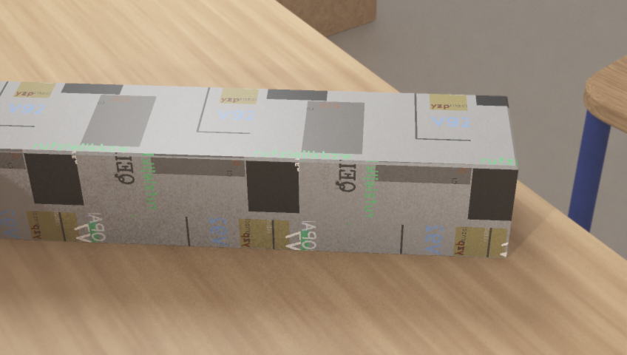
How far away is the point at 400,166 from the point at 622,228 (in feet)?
4.57

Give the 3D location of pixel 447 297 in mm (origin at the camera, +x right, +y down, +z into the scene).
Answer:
(41, 36, 315)

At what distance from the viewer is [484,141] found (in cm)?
31.8

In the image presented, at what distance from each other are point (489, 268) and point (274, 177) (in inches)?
2.89

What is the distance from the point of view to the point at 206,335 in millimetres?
304

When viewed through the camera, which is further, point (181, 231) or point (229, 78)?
point (229, 78)

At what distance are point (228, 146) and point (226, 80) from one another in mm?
103

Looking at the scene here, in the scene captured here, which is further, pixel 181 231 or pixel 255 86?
pixel 255 86

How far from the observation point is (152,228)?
0.33 metres

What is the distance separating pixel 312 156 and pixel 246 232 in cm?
3.6

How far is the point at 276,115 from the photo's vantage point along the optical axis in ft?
1.08

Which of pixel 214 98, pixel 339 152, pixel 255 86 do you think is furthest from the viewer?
pixel 255 86

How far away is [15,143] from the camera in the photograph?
1.044 ft

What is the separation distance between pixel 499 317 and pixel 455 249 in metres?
0.03

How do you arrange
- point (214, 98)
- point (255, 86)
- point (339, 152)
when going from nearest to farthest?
point (339, 152) → point (214, 98) → point (255, 86)

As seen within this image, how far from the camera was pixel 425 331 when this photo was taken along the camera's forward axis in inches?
11.98

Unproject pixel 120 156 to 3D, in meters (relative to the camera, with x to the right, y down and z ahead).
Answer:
(-0.058, -0.006, 0.314)

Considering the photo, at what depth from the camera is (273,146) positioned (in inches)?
12.45

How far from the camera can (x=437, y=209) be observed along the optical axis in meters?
0.32

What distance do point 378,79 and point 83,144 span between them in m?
0.14

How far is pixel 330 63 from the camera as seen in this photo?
425mm

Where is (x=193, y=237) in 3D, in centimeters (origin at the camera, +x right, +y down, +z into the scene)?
(-3.8, 1.9, 33.2)
